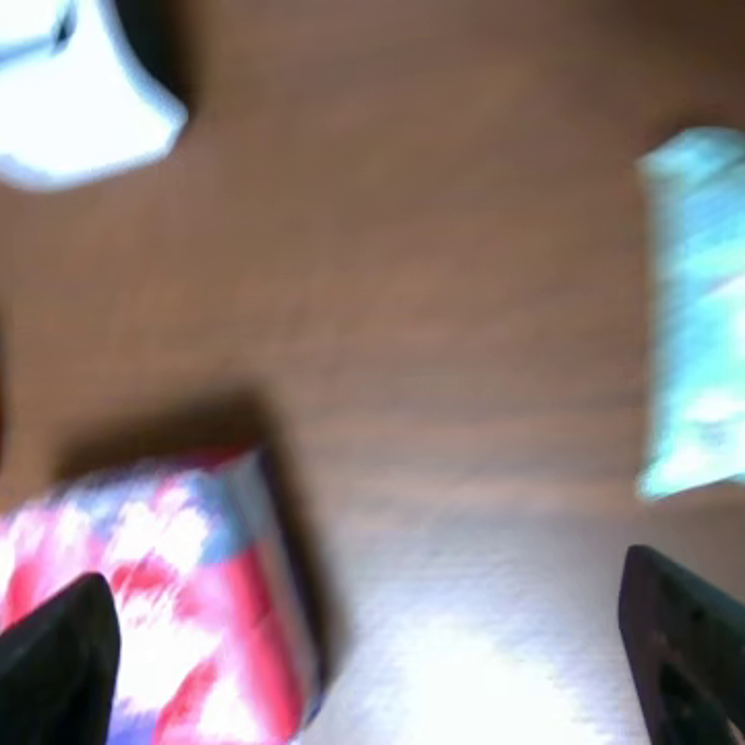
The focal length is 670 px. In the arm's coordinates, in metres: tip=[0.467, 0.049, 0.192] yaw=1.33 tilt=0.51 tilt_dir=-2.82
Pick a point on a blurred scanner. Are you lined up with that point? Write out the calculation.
Blurred scanner: pixel (34, 73)
Spot straight below the gripper: (485, 452)
Gap right in the picture ≈ -0.170 m
Gap up in the picture ≈ 0.152 m
Picture right, in the arm's axes = (cos(yaw), sin(yaw)) = (cos(1.33), sin(1.33)) = (0.238, 0.971)
Picture up, in the arm's axes = (-sin(yaw), cos(yaw)) = (-0.971, 0.238)
Move = gap right · picture right + gap up · picture up = -0.170 · (0.238, 0.971) + 0.152 · (-0.971, 0.238) = (-0.188, -0.129) m
New position = tip + move = (0.467, 0.049) + (-0.188, -0.129) = (0.279, -0.080) m
Length of the move = √((-0.188)² + (-0.129)²) = 0.228 m
Lined up (within 0.02 m)? 0.228 ≥ 0.02, so no
